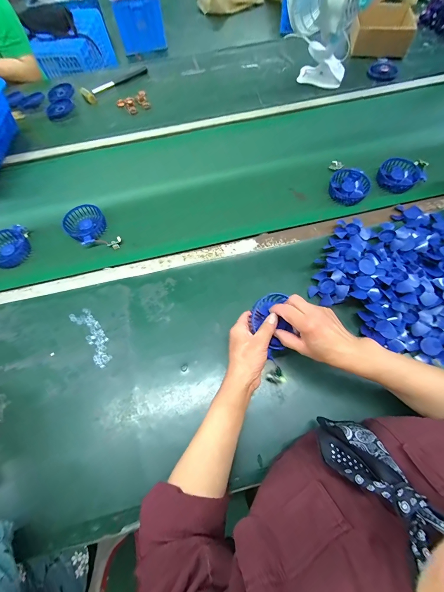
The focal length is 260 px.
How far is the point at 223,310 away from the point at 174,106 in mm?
710

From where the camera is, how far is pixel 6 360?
1.539 ft

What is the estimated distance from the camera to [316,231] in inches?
22.48

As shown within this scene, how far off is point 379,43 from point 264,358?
1.15 meters

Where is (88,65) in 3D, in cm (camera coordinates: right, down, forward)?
(-62.2, -107.2, 119.1)

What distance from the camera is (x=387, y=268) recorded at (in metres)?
0.47

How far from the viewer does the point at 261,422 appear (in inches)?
16.59

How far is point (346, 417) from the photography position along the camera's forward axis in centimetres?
41.7

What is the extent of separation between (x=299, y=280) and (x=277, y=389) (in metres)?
0.22

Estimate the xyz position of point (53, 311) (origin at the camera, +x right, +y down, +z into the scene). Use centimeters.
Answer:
(-33.2, 3.1, 50.3)

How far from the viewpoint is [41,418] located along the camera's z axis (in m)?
0.43

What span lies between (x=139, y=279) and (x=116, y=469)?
1.089 feet

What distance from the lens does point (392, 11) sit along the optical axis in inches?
36.80

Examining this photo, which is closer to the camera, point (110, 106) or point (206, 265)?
point (206, 265)

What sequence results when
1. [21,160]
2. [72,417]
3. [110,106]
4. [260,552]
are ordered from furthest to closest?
[110,106] > [21,160] > [72,417] > [260,552]

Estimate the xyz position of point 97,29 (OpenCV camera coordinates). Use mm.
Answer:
(-635, -1359, 1304)

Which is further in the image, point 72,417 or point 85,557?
point 85,557

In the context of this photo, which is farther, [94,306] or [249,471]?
[94,306]

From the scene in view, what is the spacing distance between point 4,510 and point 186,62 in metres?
1.26

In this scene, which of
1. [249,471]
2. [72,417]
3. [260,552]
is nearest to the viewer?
[260,552]

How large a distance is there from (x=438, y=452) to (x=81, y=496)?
18.36 inches

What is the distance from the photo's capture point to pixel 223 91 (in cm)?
82.6

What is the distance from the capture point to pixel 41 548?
0.35 meters
